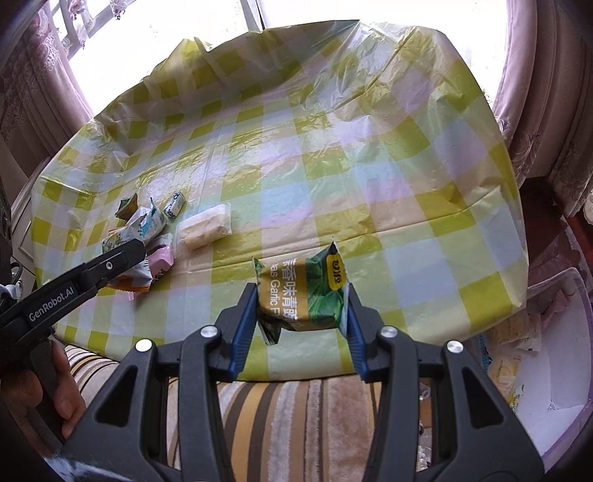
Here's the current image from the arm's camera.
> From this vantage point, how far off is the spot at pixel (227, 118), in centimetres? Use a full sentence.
In camera coordinates, the spot at pixel (227, 118) has a depth of 43.3 centimetres.
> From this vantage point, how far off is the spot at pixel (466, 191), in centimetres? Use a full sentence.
In camera coordinates, the spot at pixel (466, 191) has a depth of 19.8 centimetres.
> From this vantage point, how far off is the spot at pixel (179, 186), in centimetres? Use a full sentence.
In camera coordinates, the spot at pixel (179, 186) has a depth of 32.1 centimetres.
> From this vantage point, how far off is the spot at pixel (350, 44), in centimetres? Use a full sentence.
In camera coordinates, the spot at pixel (350, 44) has a depth of 34.3 centimetres.
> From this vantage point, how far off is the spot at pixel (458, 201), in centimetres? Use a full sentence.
In camera coordinates, the spot at pixel (458, 201) has a depth of 20.4 centimetres.
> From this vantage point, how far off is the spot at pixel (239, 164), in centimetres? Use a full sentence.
In camera coordinates, the spot at pixel (239, 164) has a depth of 31.7 centimetres.
